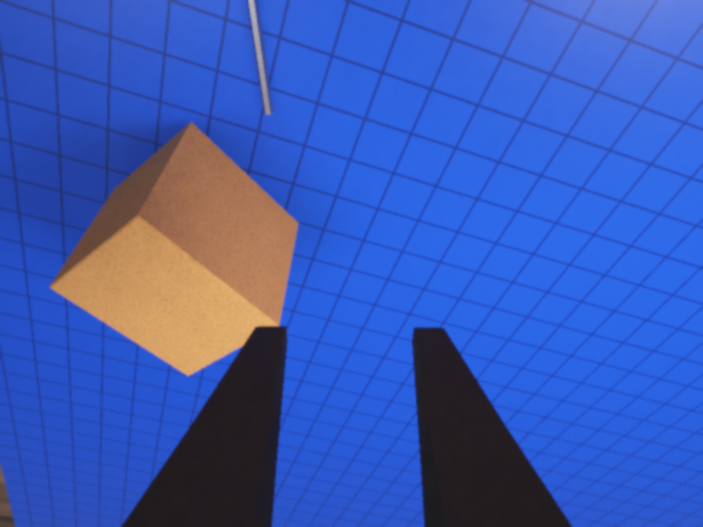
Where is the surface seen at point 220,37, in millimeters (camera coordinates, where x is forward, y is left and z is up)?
(246, 60, 103)

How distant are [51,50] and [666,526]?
0.67 metres

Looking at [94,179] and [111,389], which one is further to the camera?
[111,389]

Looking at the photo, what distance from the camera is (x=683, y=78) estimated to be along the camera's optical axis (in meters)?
0.25

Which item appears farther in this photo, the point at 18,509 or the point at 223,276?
the point at 18,509

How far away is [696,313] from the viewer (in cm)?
35.0

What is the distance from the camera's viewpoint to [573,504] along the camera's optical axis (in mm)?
533

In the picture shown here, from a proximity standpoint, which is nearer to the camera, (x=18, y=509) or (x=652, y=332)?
(x=652, y=332)

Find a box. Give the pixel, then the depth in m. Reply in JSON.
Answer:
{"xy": [184, 255], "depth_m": 0.225}

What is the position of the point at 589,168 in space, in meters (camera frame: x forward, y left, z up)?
(0.283, -0.126, 0.050)

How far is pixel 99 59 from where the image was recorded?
255 millimetres

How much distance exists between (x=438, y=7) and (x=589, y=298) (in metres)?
0.21

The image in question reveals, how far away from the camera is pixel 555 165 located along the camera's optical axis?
28.2cm

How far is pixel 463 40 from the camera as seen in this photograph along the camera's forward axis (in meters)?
0.24

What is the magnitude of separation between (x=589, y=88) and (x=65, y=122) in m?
0.26

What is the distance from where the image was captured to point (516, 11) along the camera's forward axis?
0.765 ft

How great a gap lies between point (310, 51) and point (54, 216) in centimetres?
18.6

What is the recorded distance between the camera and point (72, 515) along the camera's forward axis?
59.9cm
